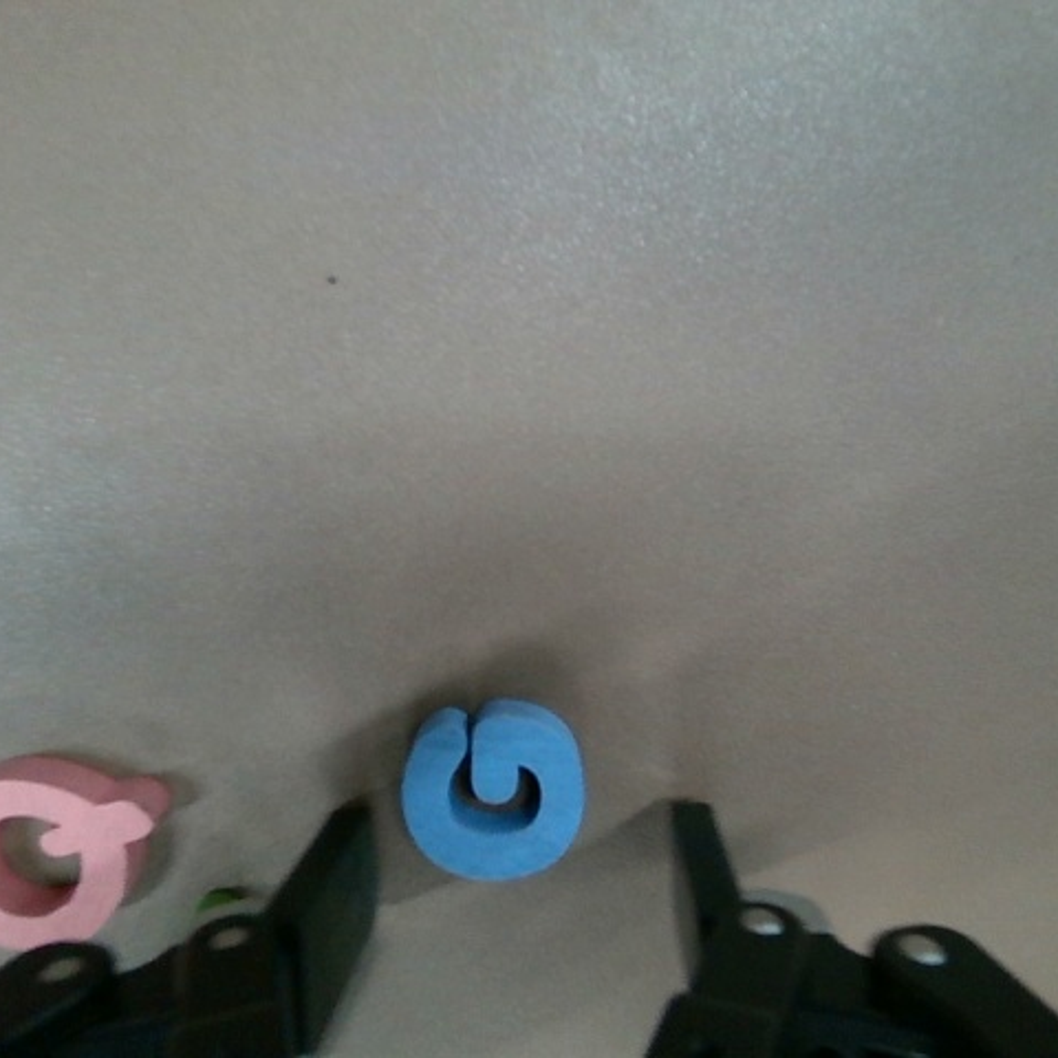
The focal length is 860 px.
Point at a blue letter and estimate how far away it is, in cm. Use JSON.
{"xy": [497, 790], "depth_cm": 14.4}
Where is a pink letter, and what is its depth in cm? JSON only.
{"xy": [42, 847], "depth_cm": 14.8}
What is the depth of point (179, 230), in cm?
13.0
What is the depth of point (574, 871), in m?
0.158
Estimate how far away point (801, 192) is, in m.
0.136
